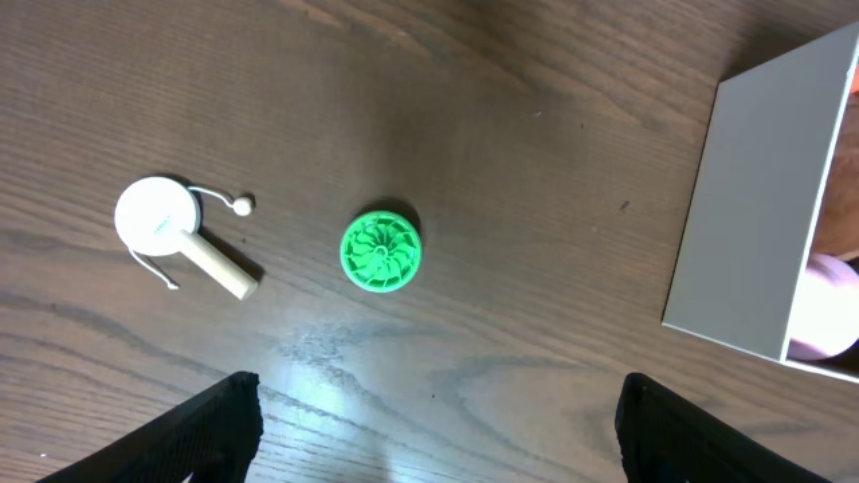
Q: Moving forward 40 centimeters along where it's aimed, does the hand stay short of the box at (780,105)? Return JSON.
A: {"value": false}
Q: Estimate the left/right move needed to align the gripper with the wooden handle. Measure in cm. Return JSON. Count right as positive.
A: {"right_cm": -15}
Q: Give the distance from the end effector fingertips to the green round toy. Measure in cm. Return JSON.
A: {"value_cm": 19}
Q: camera to the wooden handle distance pls
Measure in cm. Return JSON.
A: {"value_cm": 28}
Q: To get my fingers lined up with the box, which way and how far do I move sideways (cm)? Return JSON. Count right as positive.
A: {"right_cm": 21}
